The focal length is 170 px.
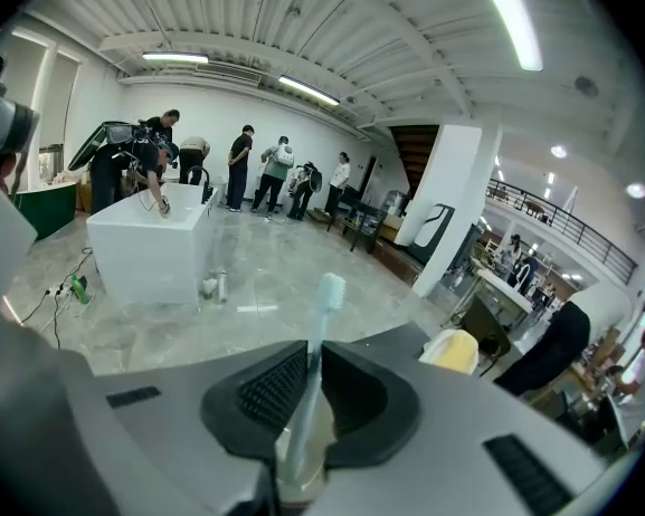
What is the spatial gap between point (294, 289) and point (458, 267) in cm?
291.8

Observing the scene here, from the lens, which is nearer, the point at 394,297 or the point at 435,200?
the point at 394,297

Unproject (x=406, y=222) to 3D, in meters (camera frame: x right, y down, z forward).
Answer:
(1.387, -0.577, 2.625)

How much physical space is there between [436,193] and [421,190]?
0.282 meters

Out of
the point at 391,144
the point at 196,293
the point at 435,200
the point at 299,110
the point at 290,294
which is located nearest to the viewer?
the point at 196,293

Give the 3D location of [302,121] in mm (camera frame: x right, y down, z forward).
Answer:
(-407, -3094, 3167)

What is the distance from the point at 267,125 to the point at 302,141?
0.851 meters

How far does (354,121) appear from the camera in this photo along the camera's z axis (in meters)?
3.308

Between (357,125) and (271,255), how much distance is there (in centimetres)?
369.6

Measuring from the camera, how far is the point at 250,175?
11.029ft

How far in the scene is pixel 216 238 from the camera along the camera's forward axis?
187.7 cm

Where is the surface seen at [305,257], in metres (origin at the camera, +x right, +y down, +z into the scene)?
(-0.218, -0.008, 2.183)

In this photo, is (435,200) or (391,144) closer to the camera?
(435,200)

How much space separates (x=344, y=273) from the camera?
6.960 feet

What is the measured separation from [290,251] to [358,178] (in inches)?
133.31

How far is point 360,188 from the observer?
14.985ft

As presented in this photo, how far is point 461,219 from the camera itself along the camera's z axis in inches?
69.60

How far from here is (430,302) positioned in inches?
84.69

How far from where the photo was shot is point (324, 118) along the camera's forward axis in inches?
122.60

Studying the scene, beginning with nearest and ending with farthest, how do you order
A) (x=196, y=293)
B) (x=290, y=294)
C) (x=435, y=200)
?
(x=196, y=293) < (x=290, y=294) < (x=435, y=200)

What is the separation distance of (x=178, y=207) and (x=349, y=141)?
4060mm

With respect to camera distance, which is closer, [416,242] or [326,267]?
[326,267]

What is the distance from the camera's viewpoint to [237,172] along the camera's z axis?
2.511 m
